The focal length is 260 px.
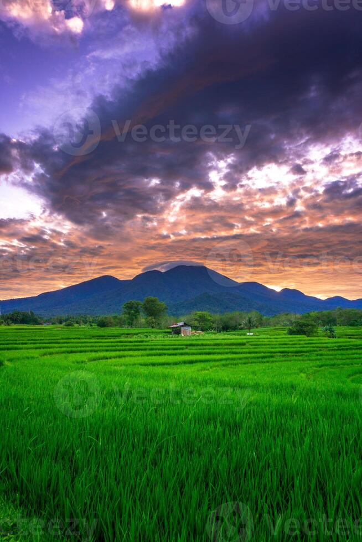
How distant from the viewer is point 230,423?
3.90 metres

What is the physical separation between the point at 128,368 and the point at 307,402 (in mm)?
10782

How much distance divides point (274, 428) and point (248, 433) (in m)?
0.47

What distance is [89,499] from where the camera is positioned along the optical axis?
215 centimetres

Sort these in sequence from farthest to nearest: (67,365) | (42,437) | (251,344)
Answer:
1. (251,344)
2. (67,365)
3. (42,437)

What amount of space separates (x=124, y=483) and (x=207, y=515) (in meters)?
0.85

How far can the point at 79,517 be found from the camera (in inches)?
76.5

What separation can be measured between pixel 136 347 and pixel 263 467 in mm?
29123

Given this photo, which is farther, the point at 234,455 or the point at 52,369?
the point at 52,369

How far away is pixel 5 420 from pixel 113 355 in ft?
69.2

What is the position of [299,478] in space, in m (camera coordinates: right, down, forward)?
(1.06, 1.85, 2.37)

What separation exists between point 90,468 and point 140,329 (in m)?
74.9

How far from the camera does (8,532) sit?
1.75 m

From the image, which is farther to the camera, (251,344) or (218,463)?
(251,344)

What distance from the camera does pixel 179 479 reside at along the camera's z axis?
7.87 ft

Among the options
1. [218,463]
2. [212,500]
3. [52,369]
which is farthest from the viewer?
[52,369]

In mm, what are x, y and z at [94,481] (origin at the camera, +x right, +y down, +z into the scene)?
(-755, 1852, 2320)

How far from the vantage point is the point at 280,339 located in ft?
149

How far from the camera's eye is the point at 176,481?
7.73 ft

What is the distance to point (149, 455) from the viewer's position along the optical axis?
2.71 metres

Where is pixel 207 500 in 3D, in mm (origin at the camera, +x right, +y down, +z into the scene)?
(206, 1761, 2031)

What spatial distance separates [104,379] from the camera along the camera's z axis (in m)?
9.30

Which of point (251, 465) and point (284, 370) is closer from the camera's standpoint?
point (251, 465)
